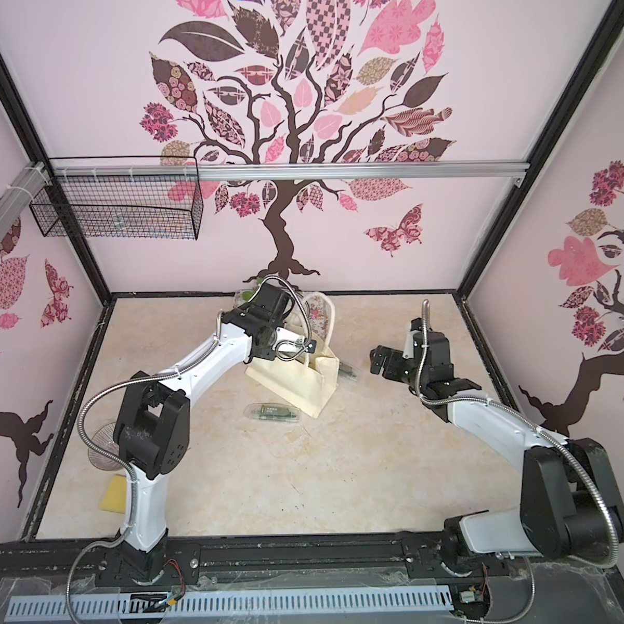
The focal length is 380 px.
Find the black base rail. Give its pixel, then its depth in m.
(309, 563), 0.763 m
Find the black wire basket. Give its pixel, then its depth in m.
(125, 190), 0.951 m
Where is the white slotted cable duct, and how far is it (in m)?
(344, 596), 0.719 m
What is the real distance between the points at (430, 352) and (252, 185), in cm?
62.1
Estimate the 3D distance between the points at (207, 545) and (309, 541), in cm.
21.3
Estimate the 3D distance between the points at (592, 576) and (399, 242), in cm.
89.2
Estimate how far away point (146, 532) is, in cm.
61.3
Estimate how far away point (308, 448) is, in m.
0.906
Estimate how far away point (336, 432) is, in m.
0.932
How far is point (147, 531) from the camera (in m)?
0.615
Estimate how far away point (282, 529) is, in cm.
79.4
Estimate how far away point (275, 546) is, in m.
0.780
